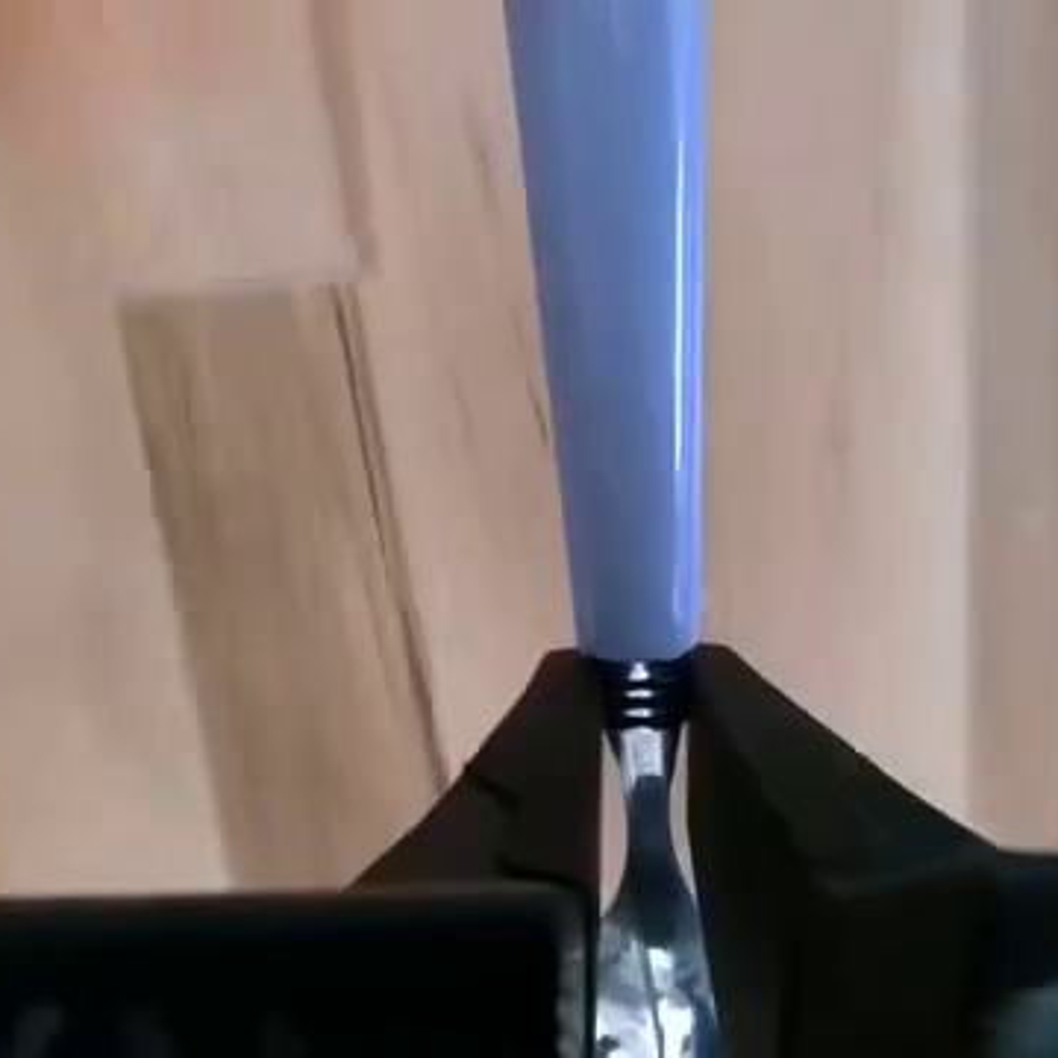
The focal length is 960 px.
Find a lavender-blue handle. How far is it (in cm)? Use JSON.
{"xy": [606, 54], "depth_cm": 7.3}
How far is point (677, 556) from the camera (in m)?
0.092
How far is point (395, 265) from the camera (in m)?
0.142
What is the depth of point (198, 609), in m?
0.158
